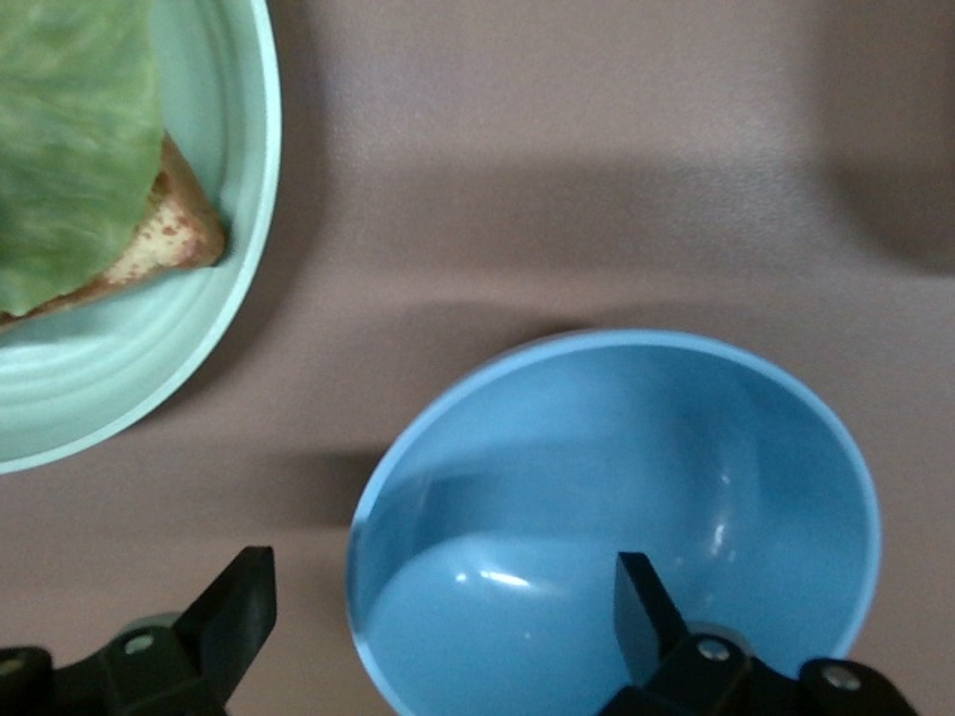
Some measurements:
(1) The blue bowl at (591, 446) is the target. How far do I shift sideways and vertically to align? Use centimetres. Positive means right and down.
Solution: (4.6, -3.3)
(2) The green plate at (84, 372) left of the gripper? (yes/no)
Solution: yes
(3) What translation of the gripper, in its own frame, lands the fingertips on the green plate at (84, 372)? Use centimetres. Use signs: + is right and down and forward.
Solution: (-10.8, -5.9, 1.1)
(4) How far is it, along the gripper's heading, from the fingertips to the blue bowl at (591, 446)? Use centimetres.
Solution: 2.8
